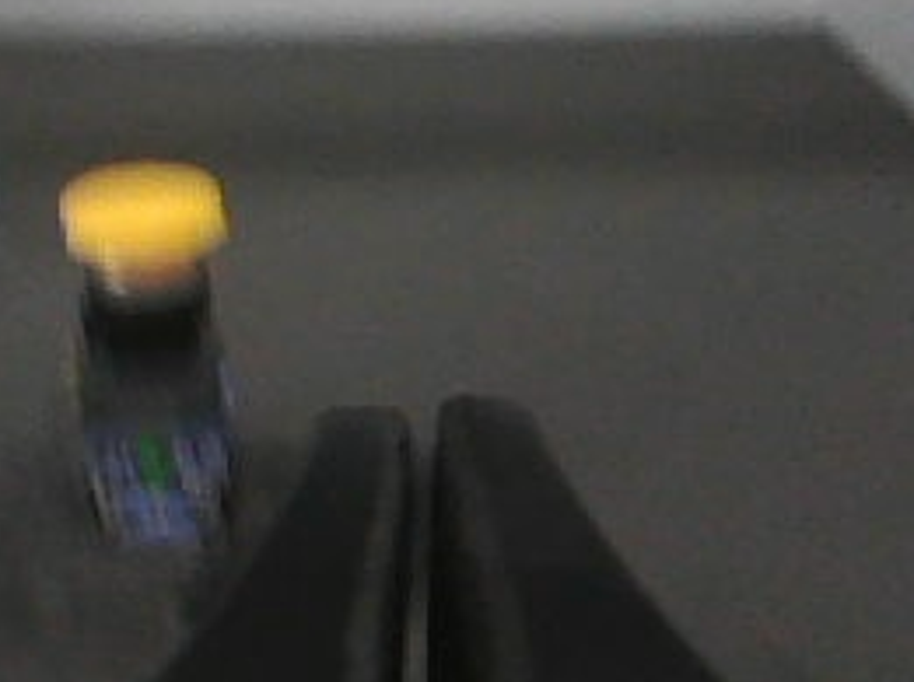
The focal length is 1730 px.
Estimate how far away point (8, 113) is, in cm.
81.8
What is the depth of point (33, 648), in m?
0.368
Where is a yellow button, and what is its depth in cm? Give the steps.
Location: (145, 215)
Edges: (66, 227), (222, 208)
Size in pixels = √((222 − 66)² + (227 − 208)²) = 157 px
True size ≈ 3.7 cm
Distance = focal length × true size / size in pixels = 1730 × 3.7 / 157 = 40.8 cm
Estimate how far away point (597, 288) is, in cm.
57.0
